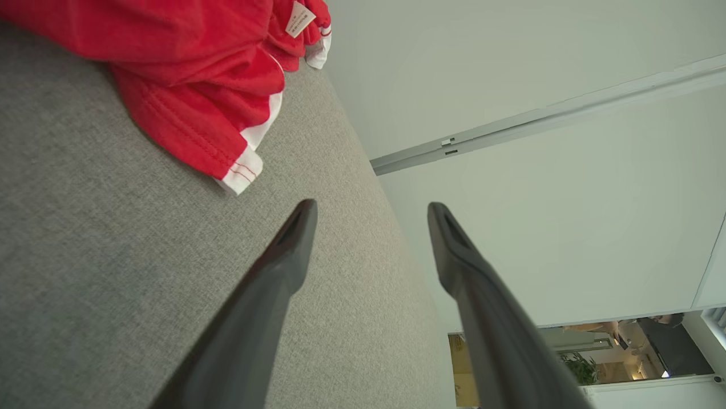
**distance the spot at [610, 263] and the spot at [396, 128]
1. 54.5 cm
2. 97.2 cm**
2.

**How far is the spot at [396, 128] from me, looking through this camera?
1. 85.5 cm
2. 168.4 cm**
1.

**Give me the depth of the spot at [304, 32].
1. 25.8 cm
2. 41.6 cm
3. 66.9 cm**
1.

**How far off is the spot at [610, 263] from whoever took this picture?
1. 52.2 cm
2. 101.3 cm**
2.

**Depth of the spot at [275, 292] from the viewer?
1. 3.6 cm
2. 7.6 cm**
2.

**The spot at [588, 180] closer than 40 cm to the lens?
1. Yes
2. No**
2.

